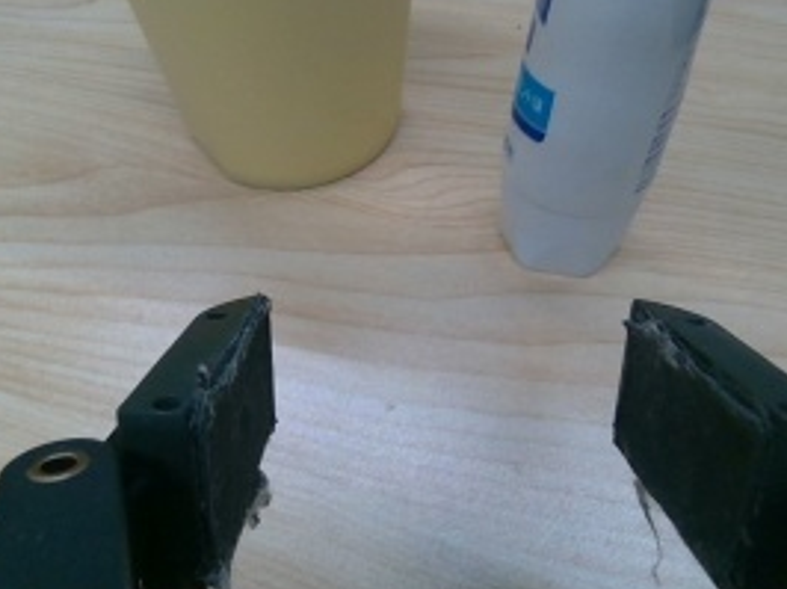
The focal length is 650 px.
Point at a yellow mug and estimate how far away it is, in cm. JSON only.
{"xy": [276, 39], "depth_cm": 15.7}
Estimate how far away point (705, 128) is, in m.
0.215
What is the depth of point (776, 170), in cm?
20.2
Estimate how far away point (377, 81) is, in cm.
18.3
